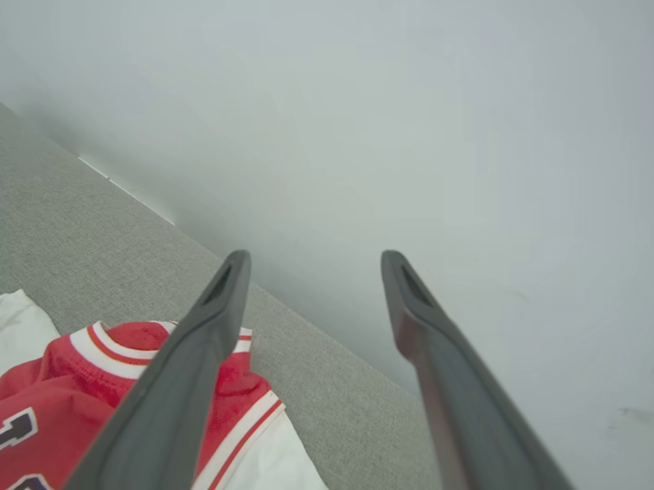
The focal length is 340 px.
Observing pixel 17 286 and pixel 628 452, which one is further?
pixel 628 452

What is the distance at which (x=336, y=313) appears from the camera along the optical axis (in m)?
0.532

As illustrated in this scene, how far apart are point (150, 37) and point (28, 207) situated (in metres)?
0.280

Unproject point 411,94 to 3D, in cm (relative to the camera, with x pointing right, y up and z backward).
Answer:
(8.7, 15.7, -34.5)

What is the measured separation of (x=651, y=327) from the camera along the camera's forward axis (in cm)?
36.1

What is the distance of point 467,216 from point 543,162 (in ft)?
0.291

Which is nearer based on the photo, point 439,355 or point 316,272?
point 439,355

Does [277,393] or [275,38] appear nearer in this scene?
[277,393]

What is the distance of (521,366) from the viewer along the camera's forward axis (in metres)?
0.448

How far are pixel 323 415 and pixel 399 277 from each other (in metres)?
0.227

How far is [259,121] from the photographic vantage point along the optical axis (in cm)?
42.4

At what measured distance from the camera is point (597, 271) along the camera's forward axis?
0.358 meters

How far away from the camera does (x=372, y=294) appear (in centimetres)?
48.7

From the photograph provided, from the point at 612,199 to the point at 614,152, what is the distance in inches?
1.82

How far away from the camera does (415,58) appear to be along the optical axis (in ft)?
1.078

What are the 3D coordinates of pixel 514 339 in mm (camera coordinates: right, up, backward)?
(240, -122, -434)

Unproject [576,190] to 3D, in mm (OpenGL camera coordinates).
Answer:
(245, 53, -330)

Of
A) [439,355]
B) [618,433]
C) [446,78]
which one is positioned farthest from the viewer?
[618,433]

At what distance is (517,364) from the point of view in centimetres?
44.9

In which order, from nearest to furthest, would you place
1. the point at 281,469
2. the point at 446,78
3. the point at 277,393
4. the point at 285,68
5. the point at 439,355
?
the point at 439,355
the point at 281,469
the point at 277,393
the point at 446,78
the point at 285,68

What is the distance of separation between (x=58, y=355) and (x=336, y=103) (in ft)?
1.129

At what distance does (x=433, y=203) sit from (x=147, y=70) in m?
0.432

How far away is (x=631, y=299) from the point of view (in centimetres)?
35.7
